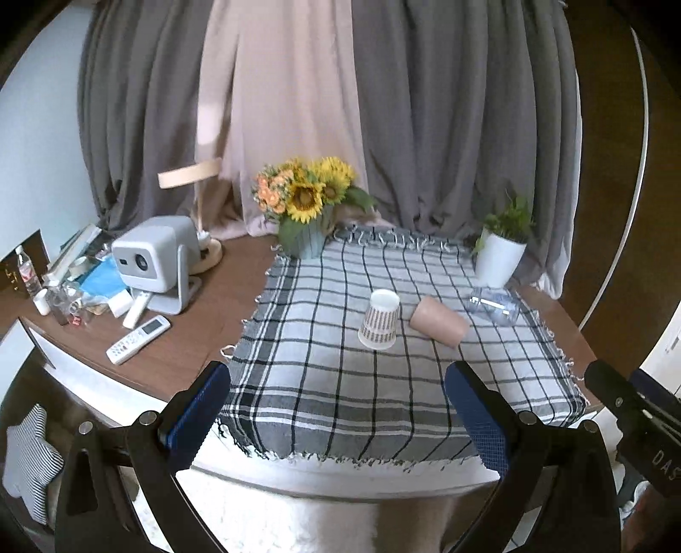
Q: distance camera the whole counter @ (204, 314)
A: 51.0 centimeters
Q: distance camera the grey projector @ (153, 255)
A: 39.6 centimeters
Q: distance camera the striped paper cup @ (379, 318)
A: 43.3 centimeters
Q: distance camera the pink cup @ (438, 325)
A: 45.7 centimeters
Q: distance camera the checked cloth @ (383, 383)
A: 40.2 centimeters
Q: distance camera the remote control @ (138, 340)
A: 40.1 centimeters
